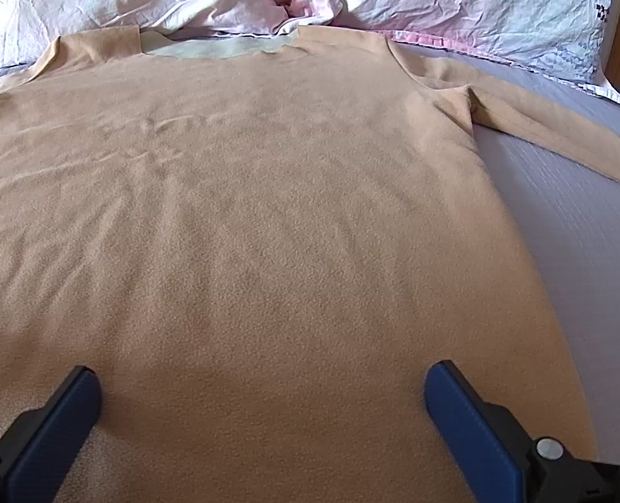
From where the picture was taken, the surface at x=21, y=143 is about 8 in away.
Comparing how far the surface at x=506, y=391 and the surface at x=357, y=26 are from the camera, the farther is the surface at x=357, y=26.
The distance from the surface at x=357, y=26 to the surface at x=506, y=391 is 17 in.
Of the surface at x=465, y=182 and the surface at x=377, y=279, the one in front from the camera's view is the surface at x=377, y=279.
The Euclidean distance from the surface at x=465, y=182 to the surface at x=230, y=33 measures 13 in.
How much farther the surface at x=230, y=33 is than the surface at x=442, y=74 from the camera: 2 in.
Straight-line distance, the surface at x=21, y=143 to the surface at x=377, y=279: 9 in.
